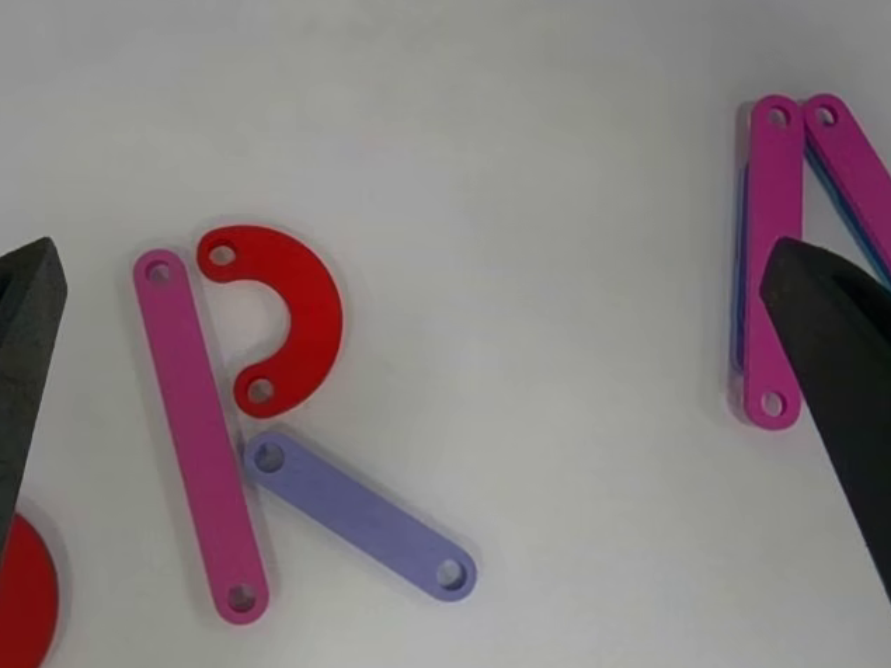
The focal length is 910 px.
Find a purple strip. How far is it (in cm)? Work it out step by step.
Location: (359, 514)
Endpoints: (247, 443), (471, 587)
Apparent size = sqrt((471 - 247)^2 + (587 - 443)^2) = 266 px
Actual size: about 8.9 cm
Distance from the camera = focal length * actual size / apparent size = 910 * 8.9 / 266 = 30.4 cm
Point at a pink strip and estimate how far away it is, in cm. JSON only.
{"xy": [198, 434], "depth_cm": 30.4}
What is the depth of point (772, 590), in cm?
31.0
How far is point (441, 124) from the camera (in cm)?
34.8
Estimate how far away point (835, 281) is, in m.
0.108
